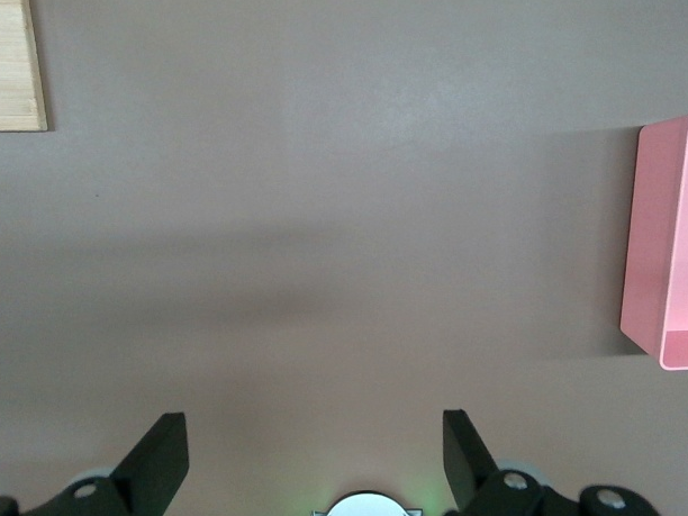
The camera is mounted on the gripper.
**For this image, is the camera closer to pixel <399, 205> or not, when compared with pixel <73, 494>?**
No.

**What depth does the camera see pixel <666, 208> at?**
Approx. 533 mm.

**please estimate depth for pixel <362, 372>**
Approx. 665 mm.

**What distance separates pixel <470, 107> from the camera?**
Approx. 580 mm.

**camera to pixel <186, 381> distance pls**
Approx. 672 mm.

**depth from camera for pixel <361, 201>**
Approx. 610 mm.

